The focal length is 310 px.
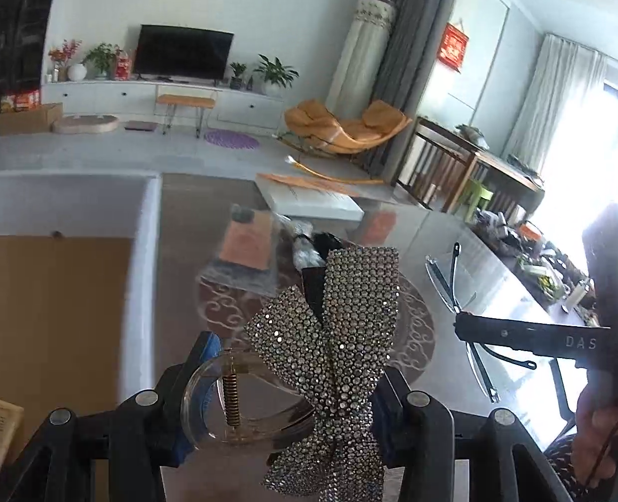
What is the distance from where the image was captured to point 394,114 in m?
2.445

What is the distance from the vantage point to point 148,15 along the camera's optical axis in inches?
80.15

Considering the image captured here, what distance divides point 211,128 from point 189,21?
122.4 cm

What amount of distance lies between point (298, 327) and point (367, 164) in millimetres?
3177

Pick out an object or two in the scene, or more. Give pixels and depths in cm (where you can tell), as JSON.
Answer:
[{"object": "pale tube", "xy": [1, 439]}, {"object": "hair clip", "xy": [327, 345], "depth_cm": 8.6}]

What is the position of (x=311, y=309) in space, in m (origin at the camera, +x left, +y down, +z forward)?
(-0.001, 0.018, 0.093)

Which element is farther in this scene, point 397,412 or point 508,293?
point 508,293

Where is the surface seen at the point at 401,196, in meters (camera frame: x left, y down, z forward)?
(-0.847, -0.492, 2.688)

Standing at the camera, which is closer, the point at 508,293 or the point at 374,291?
the point at 374,291

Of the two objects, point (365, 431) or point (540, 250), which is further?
point (540, 250)

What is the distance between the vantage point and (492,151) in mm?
3223

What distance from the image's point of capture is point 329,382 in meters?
0.081

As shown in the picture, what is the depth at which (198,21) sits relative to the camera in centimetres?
227.2

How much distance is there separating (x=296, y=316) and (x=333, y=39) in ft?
11.859

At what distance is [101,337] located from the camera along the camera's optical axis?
0.251 m

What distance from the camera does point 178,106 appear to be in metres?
2.617

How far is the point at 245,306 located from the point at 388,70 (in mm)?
3220

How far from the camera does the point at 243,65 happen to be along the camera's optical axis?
274.7 centimetres
